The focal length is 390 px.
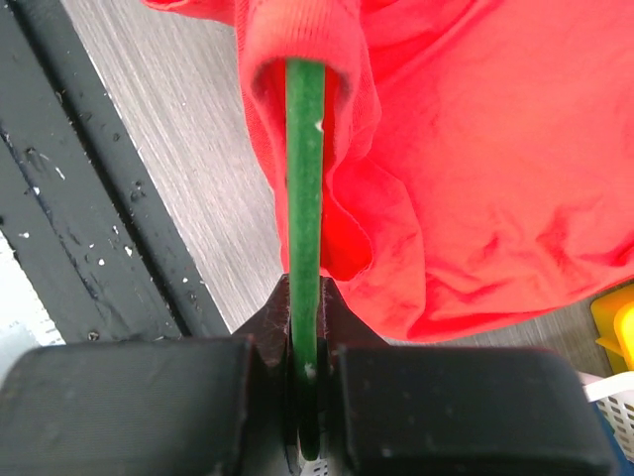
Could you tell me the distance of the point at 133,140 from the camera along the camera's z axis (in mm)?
356

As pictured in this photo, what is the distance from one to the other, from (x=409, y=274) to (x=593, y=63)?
263 millimetres

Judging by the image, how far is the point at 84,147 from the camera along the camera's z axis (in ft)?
1.175

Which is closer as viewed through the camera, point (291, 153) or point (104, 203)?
point (291, 153)

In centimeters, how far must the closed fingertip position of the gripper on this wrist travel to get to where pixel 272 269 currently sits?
23.3

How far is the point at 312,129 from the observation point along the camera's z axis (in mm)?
67

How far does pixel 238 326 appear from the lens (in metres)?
0.384

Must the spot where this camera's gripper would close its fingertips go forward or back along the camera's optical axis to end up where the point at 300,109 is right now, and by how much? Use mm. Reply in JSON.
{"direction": "back", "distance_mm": 84}

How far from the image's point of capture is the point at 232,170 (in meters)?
0.363

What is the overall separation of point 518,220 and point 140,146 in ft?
1.203

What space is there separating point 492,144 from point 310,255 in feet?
1.135

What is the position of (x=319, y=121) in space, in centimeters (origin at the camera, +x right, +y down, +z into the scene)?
(0.0, -2.0, 6.7)

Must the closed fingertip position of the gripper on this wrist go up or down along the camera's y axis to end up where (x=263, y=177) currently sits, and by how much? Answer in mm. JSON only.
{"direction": "up", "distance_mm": 75}

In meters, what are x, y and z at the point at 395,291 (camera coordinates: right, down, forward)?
(0.071, 0.049, 0.358)

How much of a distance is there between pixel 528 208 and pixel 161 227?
1.171 feet

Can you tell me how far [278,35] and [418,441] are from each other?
0.202ft

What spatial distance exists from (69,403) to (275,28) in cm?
6.0

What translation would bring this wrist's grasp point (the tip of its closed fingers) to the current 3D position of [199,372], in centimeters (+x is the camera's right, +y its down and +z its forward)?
(-0.9, -0.5, -11.3)

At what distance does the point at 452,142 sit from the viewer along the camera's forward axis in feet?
1.192

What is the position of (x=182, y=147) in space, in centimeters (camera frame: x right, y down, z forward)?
(-12.6, -8.4, 35.9)

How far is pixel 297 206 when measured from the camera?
72 millimetres

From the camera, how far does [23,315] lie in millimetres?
369

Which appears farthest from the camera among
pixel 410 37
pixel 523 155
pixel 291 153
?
pixel 523 155

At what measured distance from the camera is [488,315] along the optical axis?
0.375 meters

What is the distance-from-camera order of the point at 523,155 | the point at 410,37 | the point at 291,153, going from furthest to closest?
the point at 523,155 > the point at 410,37 > the point at 291,153
